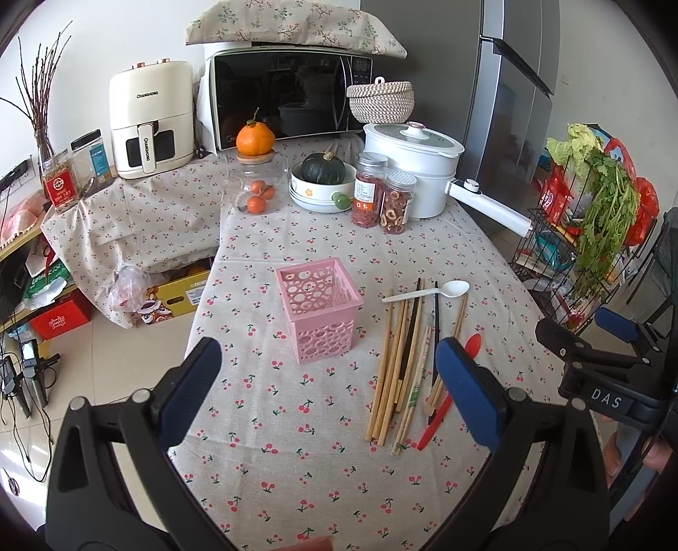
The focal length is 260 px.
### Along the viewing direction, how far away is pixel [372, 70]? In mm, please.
The depth is 769 millimetres.

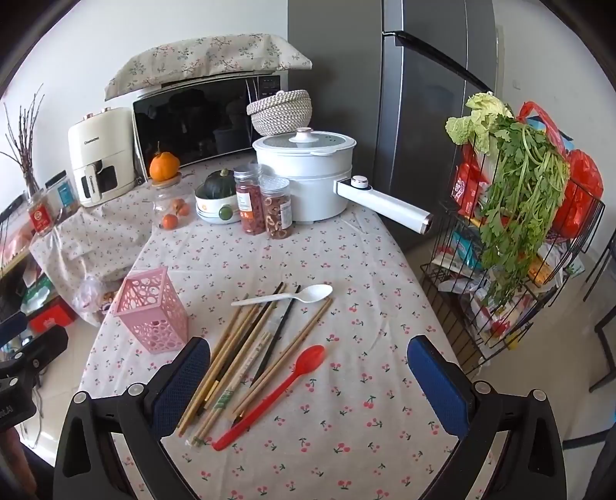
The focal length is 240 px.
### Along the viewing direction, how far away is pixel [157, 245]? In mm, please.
The depth is 481 millimetres.

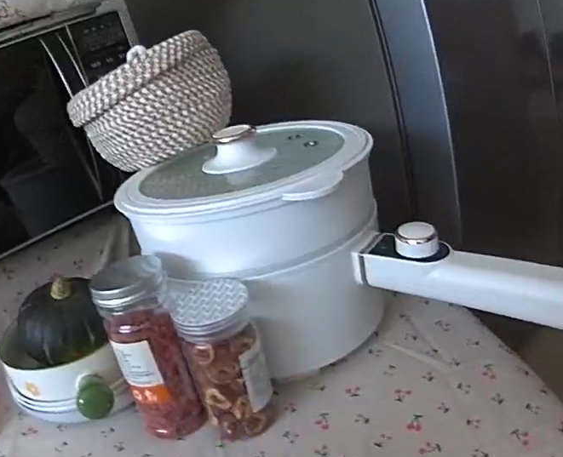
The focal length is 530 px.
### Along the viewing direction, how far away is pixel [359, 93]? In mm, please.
The depth is 648 millimetres.

